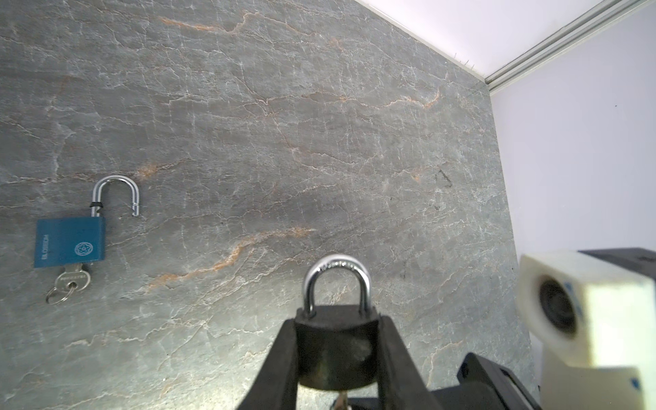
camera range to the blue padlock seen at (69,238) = 18.4 cm
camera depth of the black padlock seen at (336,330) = 8.2 cm
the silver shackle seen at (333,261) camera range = 8.4 cm
